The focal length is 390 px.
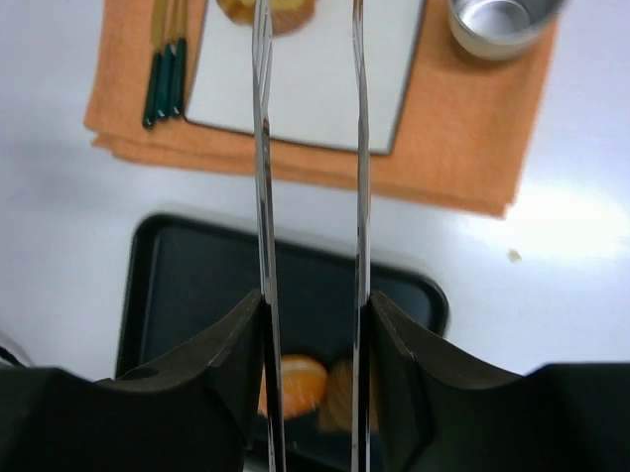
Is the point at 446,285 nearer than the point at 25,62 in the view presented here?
Yes

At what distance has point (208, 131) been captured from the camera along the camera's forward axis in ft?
1.318

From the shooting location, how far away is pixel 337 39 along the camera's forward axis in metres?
0.364

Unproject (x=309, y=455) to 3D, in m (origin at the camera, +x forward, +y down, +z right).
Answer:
(0.414, 0.236, -0.006)

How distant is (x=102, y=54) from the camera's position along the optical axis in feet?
1.387

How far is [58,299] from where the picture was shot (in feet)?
1.639

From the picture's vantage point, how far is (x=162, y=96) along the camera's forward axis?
0.417 metres

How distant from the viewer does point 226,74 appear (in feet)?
1.288

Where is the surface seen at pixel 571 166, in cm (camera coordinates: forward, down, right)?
(32.4, -5.9, 21.8)

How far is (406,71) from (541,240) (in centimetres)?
19.0

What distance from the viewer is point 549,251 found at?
334 millimetres

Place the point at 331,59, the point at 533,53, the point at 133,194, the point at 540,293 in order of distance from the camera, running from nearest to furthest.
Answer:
the point at 533,53, the point at 540,293, the point at 331,59, the point at 133,194

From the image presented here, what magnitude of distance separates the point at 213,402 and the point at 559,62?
378 mm

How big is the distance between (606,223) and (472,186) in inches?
4.50

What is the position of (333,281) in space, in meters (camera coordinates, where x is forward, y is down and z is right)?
(0.394, 0.046, 0.019)

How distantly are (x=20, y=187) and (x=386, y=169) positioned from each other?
468 millimetres

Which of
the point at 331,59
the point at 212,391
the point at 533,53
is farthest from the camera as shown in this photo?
the point at 331,59

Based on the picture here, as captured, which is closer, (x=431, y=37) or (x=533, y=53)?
(x=533, y=53)

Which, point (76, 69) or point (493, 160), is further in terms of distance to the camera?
point (76, 69)

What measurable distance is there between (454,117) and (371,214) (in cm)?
11.5

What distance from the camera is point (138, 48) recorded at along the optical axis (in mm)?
430

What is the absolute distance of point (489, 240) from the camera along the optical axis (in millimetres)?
349

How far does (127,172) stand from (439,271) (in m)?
0.363
